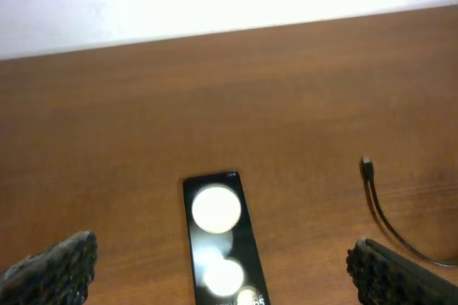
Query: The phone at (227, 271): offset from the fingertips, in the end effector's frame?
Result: 0.1 centimetres to the left, 16.4 centimetres down, 13.3 centimetres forward
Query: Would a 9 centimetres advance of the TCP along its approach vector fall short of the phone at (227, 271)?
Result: yes
